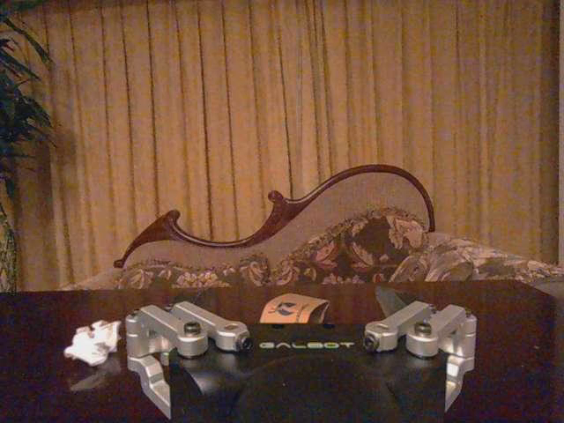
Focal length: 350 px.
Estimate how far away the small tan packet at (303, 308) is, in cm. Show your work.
Real span ≈ 8.0 cm
Endpoints: (263, 308), (327, 308)
Span in pixels = 327 − 263 = 64 px
Depth = focal length × real span ÷ span in pixels = 350 × 8.0 ÷ 64 = 43.8 cm
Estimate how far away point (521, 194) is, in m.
2.238
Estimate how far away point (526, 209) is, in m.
2.242
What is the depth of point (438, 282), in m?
0.615
